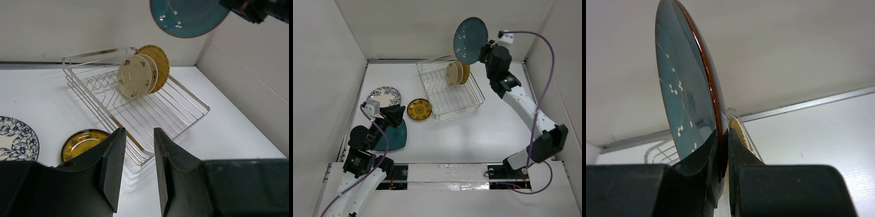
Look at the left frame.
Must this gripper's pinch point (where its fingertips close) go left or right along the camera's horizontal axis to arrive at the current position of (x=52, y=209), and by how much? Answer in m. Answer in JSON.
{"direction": "left", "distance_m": 0.018}

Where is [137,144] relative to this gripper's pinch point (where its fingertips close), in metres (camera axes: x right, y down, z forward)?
(-0.014, 0.060, 0.253)

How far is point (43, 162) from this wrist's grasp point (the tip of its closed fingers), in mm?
362

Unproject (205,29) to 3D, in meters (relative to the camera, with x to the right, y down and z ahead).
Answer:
(0.151, -0.205, 0.442)

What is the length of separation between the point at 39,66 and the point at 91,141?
1.202 feet

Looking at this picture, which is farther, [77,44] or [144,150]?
[77,44]

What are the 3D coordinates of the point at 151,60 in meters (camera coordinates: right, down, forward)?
(0.021, -0.173, 0.602)

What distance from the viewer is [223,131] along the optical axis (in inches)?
27.23

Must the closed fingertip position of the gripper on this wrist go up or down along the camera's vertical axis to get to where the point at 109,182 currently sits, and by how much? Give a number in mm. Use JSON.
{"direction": "down", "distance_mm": 21}

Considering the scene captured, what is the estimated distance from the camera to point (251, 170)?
0.107 feet

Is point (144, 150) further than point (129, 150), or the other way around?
point (129, 150)

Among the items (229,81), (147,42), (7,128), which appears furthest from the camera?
(229,81)

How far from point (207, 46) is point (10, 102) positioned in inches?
37.39

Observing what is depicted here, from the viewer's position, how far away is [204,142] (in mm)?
617

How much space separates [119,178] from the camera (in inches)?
4.89

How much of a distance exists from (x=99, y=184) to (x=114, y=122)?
0.49 metres

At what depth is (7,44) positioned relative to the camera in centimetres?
55.9

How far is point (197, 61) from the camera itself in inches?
42.17

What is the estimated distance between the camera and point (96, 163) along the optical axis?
74mm

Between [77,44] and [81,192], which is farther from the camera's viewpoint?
[77,44]

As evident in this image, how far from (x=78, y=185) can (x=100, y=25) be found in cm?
70.5

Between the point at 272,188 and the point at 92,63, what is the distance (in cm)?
78.4

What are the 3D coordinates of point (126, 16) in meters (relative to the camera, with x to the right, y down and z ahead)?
(-0.075, -0.360, 0.672)

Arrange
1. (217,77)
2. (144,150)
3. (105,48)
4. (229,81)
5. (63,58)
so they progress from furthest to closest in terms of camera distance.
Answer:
(217,77)
(229,81)
(105,48)
(63,58)
(144,150)

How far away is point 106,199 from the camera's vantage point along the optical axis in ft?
0.28

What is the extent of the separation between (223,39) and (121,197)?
2.916 feet

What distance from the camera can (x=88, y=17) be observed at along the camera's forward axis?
2.008 ft
